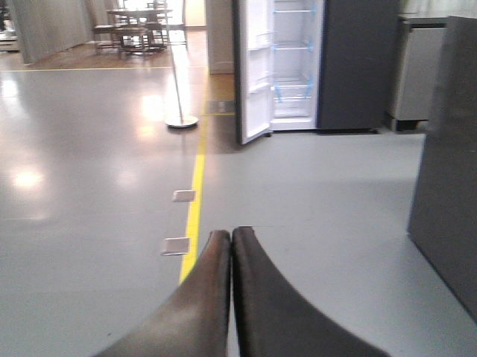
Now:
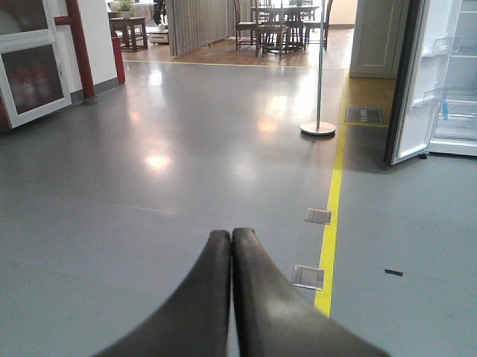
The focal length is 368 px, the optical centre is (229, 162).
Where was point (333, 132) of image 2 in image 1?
[196, 123]
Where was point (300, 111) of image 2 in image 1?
[167, 108]
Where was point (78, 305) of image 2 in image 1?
out of view
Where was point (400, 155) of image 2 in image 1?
[248, 135]
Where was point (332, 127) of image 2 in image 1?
[194, 119]
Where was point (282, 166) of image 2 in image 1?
[151, 159]
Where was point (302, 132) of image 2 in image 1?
[168, 126]
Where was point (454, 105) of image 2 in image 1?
[285, 89]
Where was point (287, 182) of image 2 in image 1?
[156, 172]
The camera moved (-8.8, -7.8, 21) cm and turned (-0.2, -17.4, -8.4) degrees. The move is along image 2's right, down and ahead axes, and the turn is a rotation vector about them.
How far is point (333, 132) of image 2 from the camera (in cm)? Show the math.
Match in image 1: (196, 123)
Lens distortion: small
With the camera's turn undone = (196, 123) rotated by (0.2, 17.4, 8.4) degrees = (315, 125)
Disparity in x = 315 - 333 = -18 px
Pixels from centre = 315 - 229 = 86 px
Depth = (focal length * move right - pixels from centre * move ahead) / disparity = (368 * (-8.8) - 86 * 21) / (-18) = (-3238.4 - 1806) / (-18) = -5044.4 / (-18) = 280.2 cm
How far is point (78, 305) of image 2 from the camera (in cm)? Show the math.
Match in image 1: out of view, so can't triangulate
Estimated depth ≈ 129.6 cm
